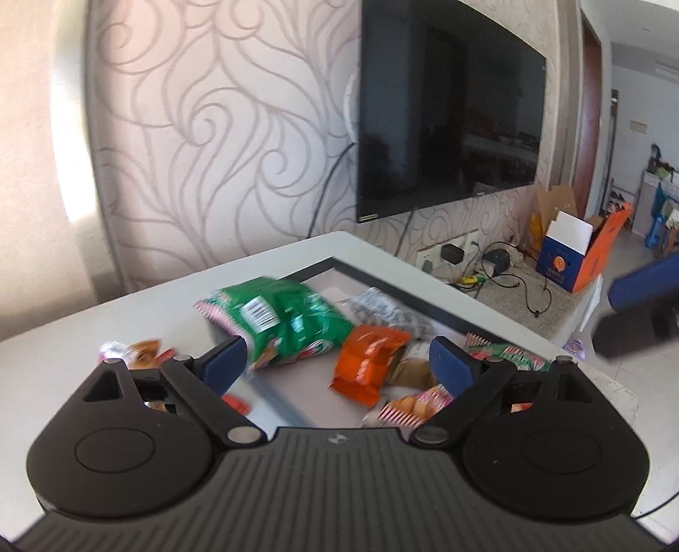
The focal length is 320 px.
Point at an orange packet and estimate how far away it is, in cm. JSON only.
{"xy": [369, 365], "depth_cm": 22.7}
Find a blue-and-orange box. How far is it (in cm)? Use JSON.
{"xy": [569, 263], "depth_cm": 100.8}
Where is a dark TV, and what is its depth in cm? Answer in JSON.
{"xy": [446, 115], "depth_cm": 64.5}
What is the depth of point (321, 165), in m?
0.621
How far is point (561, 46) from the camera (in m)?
1.014
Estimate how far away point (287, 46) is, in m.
0.470
